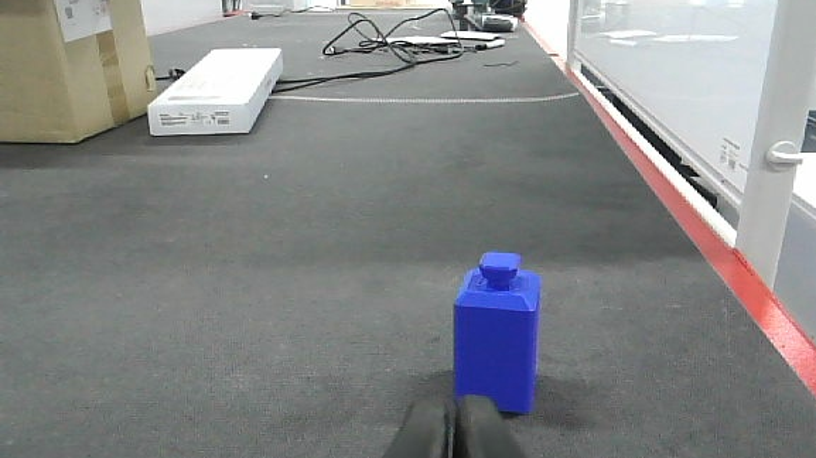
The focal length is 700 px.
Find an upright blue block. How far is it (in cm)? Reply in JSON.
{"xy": [497, 337], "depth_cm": 39.1}
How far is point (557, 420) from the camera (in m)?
0.405
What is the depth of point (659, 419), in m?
0.406
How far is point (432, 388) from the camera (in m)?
0.436
